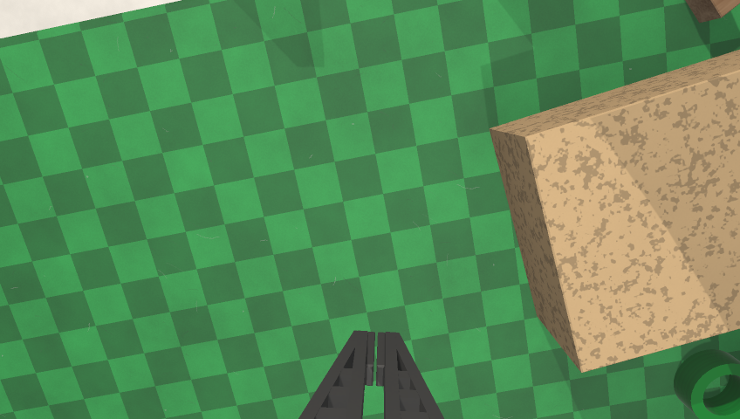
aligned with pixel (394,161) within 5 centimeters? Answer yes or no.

Yes

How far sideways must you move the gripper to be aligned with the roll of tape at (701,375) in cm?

It's 22.0 centimeters to the right.

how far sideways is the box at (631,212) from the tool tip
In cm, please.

Just about 12.9 centimeters to the right.

